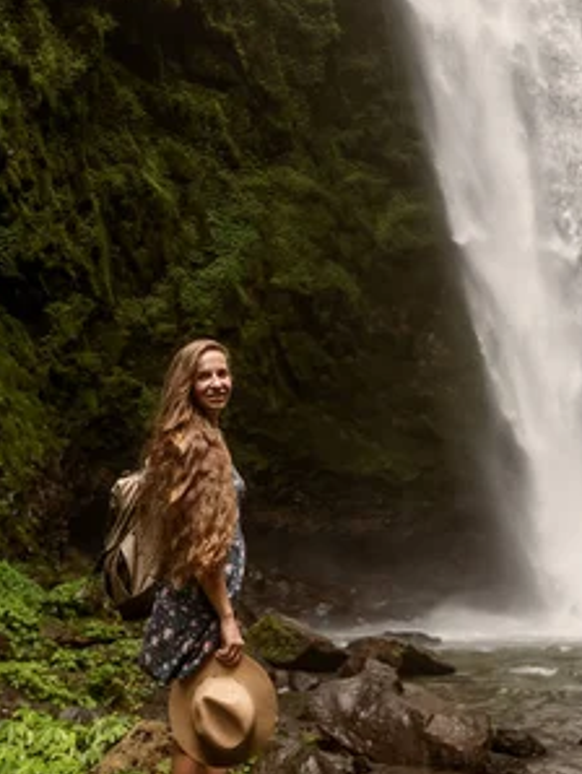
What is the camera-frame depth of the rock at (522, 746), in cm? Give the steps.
Opposite edges: (490, 739), (547, 748)
True span across the view ≈ 33.3 cm
Apparent span = sqrt((547 - 490)^2 + (748 - 739)^2) = 58 px
Focal length ≈ 1110 px
Distance = focal length * true span / apparent span = 1110 * 33.3 / 58 = 637.3 cm
